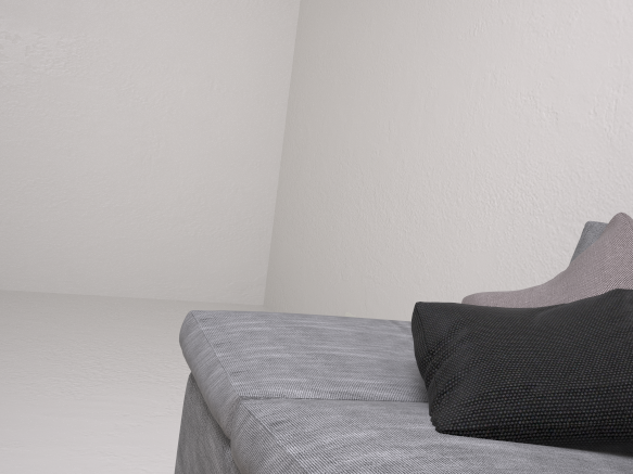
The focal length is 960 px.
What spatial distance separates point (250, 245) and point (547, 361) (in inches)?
156

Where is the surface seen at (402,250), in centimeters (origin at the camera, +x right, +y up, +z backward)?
(33, -5, -373)

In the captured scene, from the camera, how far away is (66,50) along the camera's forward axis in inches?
192

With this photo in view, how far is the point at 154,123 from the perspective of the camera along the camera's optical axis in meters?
5.07

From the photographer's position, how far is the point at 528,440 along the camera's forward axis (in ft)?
4.41

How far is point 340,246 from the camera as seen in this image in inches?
171

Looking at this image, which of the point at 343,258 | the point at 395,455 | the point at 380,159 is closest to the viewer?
the point at 395,455

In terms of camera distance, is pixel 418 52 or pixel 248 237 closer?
pixel 418 52

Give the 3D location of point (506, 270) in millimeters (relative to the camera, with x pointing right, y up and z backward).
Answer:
(594, -105, -2993)

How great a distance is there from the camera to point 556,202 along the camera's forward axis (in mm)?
2760

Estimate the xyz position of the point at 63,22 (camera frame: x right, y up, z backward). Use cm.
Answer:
(-128, 109, -486)

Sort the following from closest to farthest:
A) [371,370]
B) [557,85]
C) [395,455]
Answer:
1. [395,455]
2. [371,370]
3. [557,85]

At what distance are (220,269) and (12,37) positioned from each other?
63.2 inches

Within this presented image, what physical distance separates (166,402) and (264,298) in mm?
2238

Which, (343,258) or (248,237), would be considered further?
(248,237)

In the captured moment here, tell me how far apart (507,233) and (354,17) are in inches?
71.1

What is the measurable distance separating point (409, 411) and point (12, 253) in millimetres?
3843

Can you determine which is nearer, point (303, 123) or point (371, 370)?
point (371, 370)

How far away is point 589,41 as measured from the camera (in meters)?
2.66

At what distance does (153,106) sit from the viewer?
5059 millimetres

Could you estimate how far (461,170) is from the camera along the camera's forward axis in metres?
3.32

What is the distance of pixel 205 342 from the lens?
5.84 feet

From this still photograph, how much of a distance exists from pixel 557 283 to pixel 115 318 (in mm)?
3009
